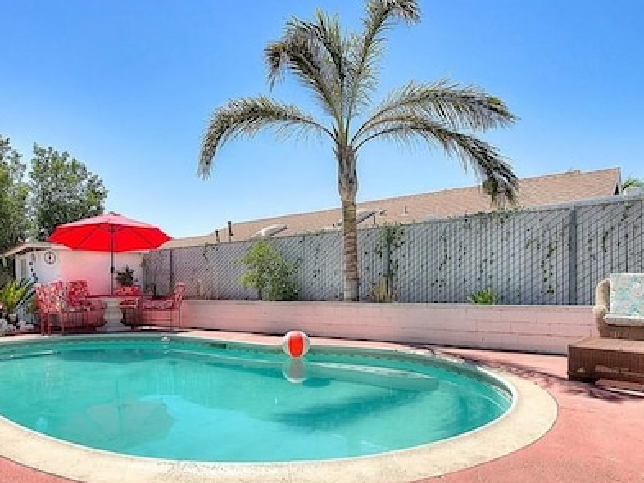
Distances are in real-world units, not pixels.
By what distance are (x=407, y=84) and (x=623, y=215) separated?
4635 mm

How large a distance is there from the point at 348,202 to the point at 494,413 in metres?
5.86

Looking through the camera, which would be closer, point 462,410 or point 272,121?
point 462,410

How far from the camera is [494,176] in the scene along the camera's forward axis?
1000 centimetres

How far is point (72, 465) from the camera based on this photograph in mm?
3319

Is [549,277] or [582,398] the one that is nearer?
[582,398]

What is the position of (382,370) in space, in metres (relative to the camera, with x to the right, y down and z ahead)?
(1.04, 2.27, 8.67)

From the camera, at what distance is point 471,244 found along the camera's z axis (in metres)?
10.5

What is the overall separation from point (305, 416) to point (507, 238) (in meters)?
6.04

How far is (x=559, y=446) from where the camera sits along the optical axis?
400cm

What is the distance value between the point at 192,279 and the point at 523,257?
9742 millimetres

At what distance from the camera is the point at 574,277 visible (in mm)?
9318

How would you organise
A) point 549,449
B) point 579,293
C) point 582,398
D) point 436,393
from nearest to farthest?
point 549,449, point 582,398, point 436,393, point 579,293

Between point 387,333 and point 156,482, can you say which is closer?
point 156,482

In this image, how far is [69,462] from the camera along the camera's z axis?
11.1 feet

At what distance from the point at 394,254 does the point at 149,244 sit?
7103 millimetres

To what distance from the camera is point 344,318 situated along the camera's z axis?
11.1 m

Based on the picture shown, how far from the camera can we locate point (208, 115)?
34.5 feet

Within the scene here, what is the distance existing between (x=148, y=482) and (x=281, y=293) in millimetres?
9464

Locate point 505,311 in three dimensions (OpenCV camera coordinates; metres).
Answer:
(3.35, 1.29, 9.32)

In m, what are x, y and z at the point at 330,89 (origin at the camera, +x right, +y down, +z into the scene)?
(0.15, -3.24, 10.26)

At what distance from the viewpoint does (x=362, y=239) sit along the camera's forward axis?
11991 millimetres

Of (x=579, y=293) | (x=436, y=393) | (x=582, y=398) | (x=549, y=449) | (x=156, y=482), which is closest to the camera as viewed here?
(x=156, y=482)
